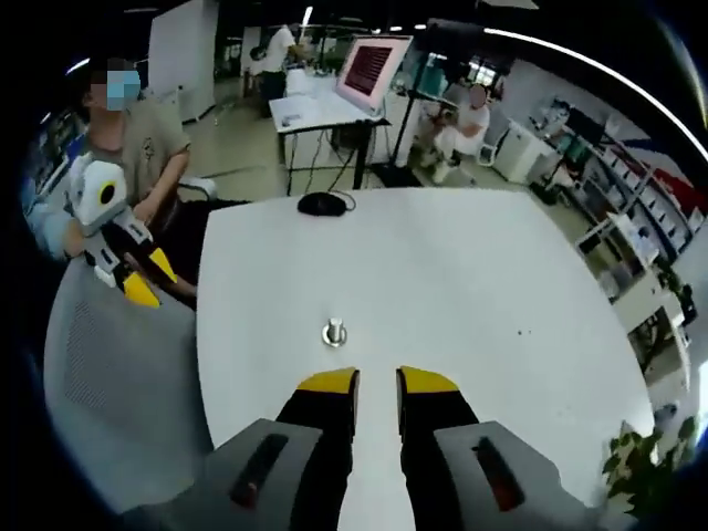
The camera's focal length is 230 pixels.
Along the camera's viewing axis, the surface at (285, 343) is 33.4 cm out.
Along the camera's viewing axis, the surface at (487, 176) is 283.4 cm out.
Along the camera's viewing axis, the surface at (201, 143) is 222.7 cm out.
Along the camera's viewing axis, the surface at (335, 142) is 218.1 cm out.
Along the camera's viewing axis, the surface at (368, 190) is 61.9 cm out.
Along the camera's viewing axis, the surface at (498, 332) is 40.9 cm out.
